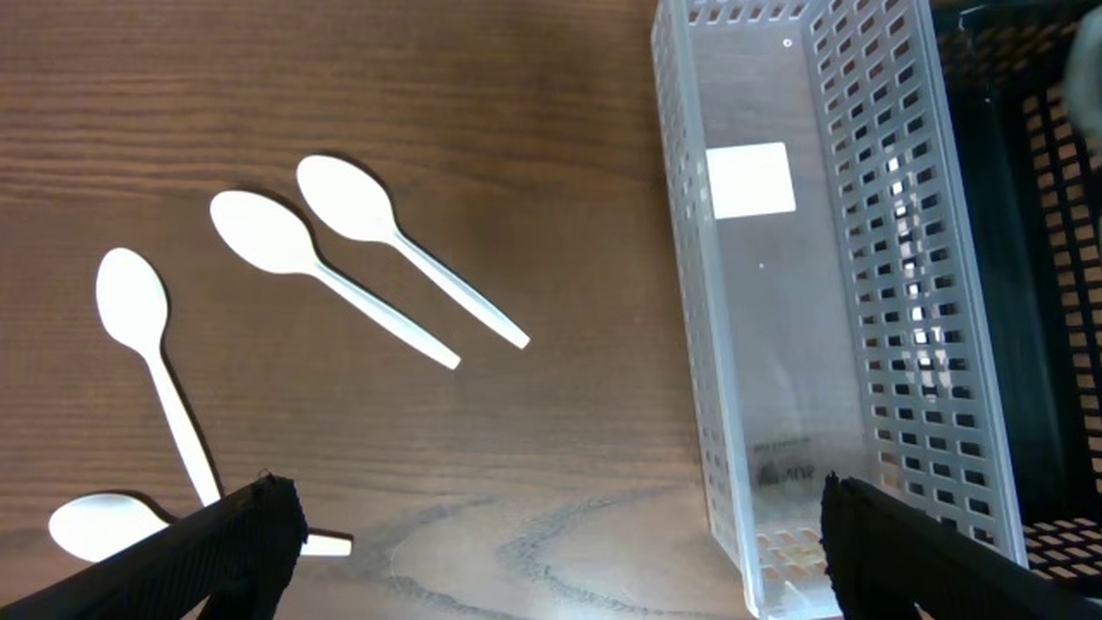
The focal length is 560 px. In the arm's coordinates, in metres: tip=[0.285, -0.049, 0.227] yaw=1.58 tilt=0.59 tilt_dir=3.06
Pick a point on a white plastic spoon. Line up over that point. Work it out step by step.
White plastic spoon: pixel (105, 519)
Going straight down, the gripper lands at: (527, 419)
Error right in the picture ~ -0.237 m
Error up in the picture ~ -0.059 m
Picture right, in the arm's axes = (cos(yaw), sin(yaw)) = (cos(1.58), sin(1.58)) = (-0.009, 1.000)
Picture up, in the arm's axes = (-sin(yaw), cos(yaw)) = (-1.000, -0.009)
Move = error right * picture right + error up * picture up = -0.237 * (-0.009, 1.000) + (-0.059) * (-1.000, -0.009) = (0.061, -0.236) m
Target = tip + move = (0.285, -0.049) + (0.061, -0.236) = (0.346, -0.285) m
Length of the move = sqrt(0.061**2 + (-0.236)**2) = 0.244 m
Lined up already (within 0.02 m)? 0.244 >= 0.02, so no
